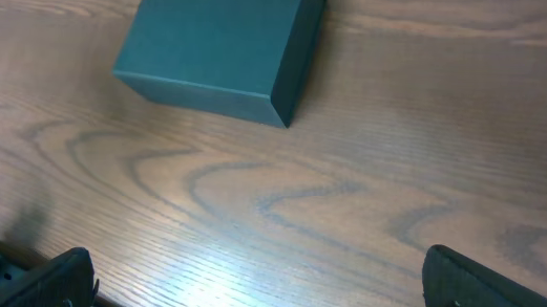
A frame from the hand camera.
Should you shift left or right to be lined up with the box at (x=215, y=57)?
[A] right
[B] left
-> B
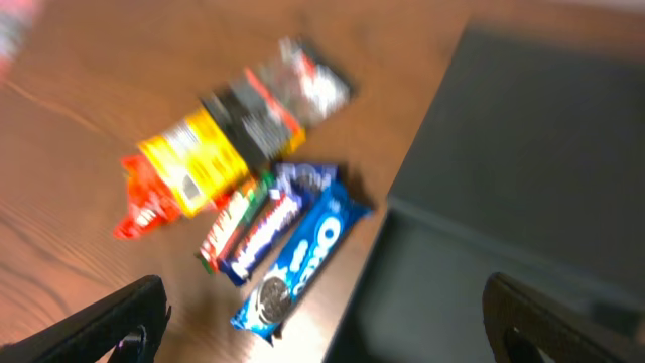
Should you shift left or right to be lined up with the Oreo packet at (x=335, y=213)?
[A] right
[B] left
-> A
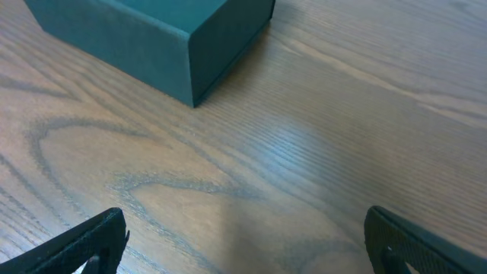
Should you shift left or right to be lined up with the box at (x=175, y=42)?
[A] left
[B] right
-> A
